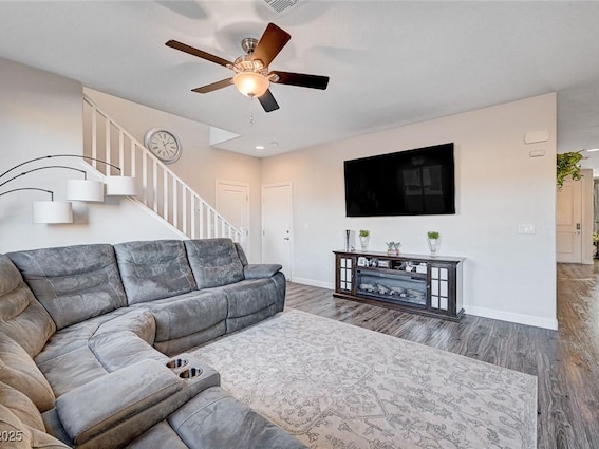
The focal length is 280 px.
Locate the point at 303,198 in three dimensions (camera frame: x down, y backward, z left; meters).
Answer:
(-0.52, -5.57, -0.09)

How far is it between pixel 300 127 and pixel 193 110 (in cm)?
151

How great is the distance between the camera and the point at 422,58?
8.17 ft

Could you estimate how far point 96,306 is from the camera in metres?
2.40

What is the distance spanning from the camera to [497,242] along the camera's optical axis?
355 cm

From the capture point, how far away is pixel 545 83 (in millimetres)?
2919

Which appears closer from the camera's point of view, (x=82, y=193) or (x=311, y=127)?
(x=82, y=193)

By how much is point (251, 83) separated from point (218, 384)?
1.92m

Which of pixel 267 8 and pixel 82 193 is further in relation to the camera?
pixel 82 193

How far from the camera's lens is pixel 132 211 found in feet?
11.1

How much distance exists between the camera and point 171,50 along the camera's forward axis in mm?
2442

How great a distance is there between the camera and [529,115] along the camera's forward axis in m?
3.29

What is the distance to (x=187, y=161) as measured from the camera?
508cm

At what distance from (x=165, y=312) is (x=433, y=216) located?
11.6 feet

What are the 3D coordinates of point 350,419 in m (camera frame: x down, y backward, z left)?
(1.19, -1.73, -0.31)

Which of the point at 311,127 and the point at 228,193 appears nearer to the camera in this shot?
the point at 311,127

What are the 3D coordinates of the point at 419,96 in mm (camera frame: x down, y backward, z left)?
(-1467, -3256, -1383)

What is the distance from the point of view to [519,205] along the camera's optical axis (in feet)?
11.1

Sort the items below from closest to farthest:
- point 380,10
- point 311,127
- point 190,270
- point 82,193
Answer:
point 380,10 → point 82,193 → point 190,270 → point 311,127

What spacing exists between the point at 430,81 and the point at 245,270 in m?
2.99

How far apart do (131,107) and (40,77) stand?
1.64 meters

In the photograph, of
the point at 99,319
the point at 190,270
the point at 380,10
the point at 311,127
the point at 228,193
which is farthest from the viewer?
the point at 228,193

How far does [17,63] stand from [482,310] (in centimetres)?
567
